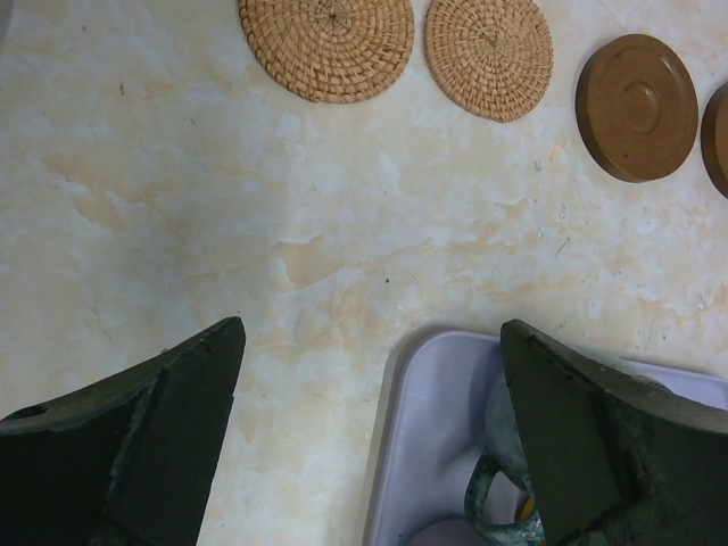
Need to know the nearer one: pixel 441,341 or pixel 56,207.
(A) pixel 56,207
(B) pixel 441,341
(A) pixel 56,207
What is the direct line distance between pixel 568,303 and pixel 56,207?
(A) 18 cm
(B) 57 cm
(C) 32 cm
(C) 32 cm
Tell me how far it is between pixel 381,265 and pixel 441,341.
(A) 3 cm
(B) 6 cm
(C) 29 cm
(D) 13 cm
(B) 6 cm
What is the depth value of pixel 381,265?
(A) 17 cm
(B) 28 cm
(B) 28 cm
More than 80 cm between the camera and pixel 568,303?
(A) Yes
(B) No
(B) No
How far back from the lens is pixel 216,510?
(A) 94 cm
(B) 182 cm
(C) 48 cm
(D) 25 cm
(D) 25 cm
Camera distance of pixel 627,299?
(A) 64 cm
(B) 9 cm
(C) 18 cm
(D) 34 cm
(D) 34 cm
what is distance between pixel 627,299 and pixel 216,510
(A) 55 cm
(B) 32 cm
(B) 32 cm
